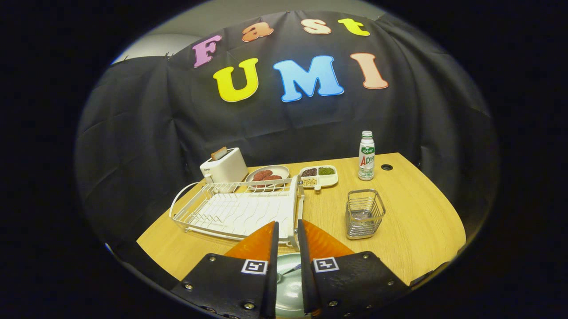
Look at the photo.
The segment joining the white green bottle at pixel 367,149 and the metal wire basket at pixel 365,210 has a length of 23 centimetres.
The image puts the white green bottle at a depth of 43 centimetres.
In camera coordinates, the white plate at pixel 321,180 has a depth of 52 centimetres.
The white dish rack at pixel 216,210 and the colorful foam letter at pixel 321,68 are 90 centimetres apart.
